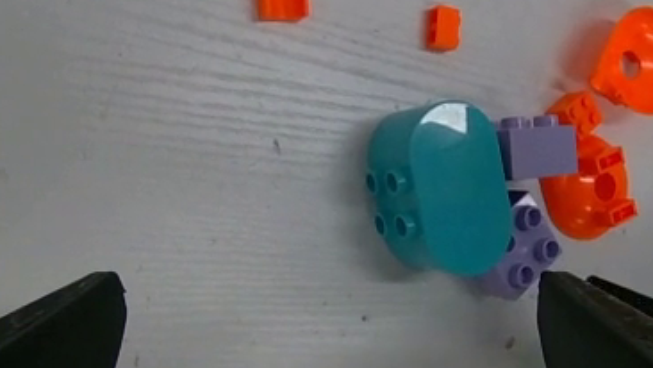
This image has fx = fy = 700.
Prompt: Between the lilac brick seen at (539,147) and the rounded teal plastic lego brick seen at (438,183), which is tinier in actual size?
Response: lilac brick

Prompt: If the lilac brick seen at (539,147) stays put, which way does the rounded teal plastic lego brick seen at (438,183) go to reach it, right or left?
Response: right

